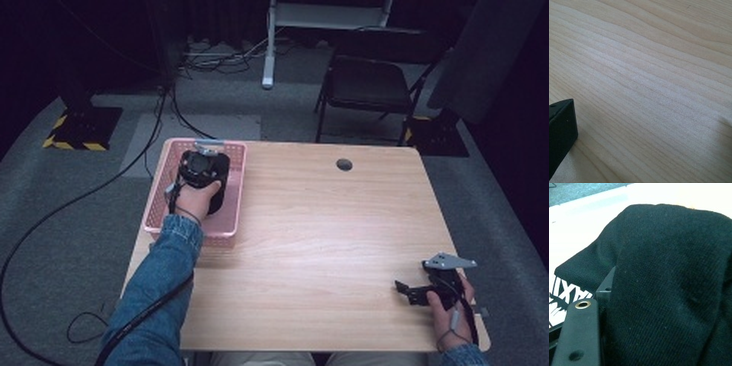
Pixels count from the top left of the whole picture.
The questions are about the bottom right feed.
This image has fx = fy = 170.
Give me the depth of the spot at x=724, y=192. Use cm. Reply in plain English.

Around 29.0 cm.

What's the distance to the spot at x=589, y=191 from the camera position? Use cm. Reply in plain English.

The spot at x=589, y=191 sits about 140.1 cm away.

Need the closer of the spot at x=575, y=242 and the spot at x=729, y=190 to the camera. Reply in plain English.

The spot at x=575, y=242 is closer to the camera.

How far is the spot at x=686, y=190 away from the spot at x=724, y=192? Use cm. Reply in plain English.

Looks like 7.0 cm.

